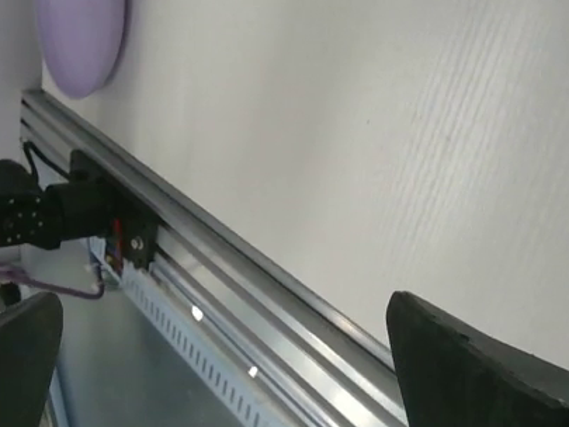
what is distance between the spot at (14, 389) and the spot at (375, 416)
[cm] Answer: 29.2 cm
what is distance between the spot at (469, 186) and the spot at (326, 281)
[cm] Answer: 12.6 cm
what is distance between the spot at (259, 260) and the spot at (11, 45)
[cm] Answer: 55.9 cm
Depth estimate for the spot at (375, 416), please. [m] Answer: 0.361 m
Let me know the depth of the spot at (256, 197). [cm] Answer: 42.2 cm
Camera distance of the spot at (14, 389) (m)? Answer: 0.112 m
